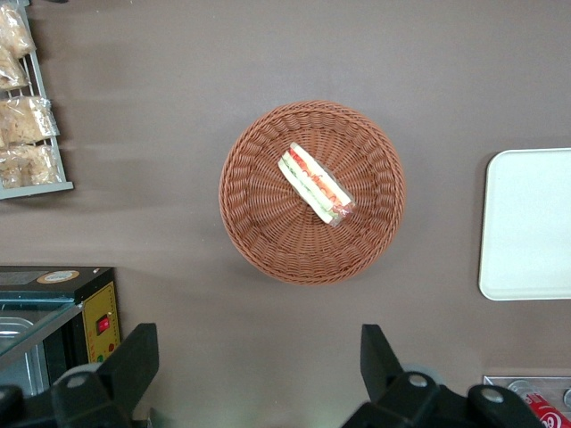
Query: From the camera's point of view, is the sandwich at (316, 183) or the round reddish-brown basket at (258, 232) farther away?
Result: The round reddish-brown basket is more distant.
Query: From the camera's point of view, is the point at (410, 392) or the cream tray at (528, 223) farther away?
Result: The cream tray at (528, 223) is more distant.
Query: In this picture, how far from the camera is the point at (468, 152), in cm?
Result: The camera is 57.7cm from the point at (468, 152).
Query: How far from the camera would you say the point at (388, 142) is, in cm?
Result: Roughly 52.1cm.
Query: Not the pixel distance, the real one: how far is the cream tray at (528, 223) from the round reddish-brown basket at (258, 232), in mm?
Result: Roughly 467mm in a straight line.
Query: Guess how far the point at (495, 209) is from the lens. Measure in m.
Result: Its depth is about 0.590m.
